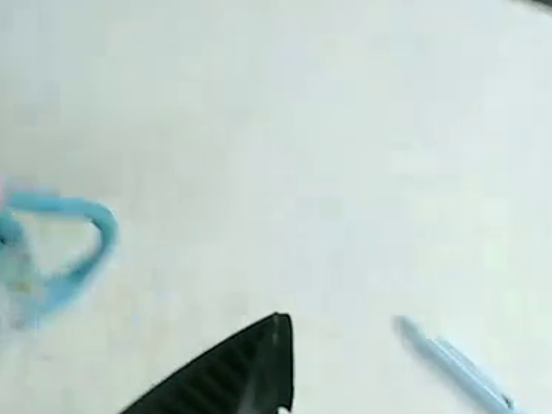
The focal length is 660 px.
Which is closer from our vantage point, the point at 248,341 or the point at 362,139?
the point at 248,341

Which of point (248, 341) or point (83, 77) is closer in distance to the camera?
point (248, 341)

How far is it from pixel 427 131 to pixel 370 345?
0.12 meters

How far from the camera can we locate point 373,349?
32.9 cm

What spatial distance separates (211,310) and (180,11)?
6.63 inches

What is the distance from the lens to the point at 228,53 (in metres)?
0.37

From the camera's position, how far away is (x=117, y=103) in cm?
35.9

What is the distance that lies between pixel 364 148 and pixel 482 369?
0.13m

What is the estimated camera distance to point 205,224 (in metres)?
0.34

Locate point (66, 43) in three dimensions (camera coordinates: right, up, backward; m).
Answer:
(-0.110, 0.086, -0.369)

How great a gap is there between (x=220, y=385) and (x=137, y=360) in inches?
8.70

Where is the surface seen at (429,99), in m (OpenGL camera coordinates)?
(0.087, 0.061, -0.375)

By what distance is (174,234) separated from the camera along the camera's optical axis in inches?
13.46

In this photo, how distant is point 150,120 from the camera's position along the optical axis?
1.174 ft

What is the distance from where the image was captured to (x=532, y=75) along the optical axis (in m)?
0.39

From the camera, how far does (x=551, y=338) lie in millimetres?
339

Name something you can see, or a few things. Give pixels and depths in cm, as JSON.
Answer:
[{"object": "pen", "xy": [502, 407], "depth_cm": 32.1}]
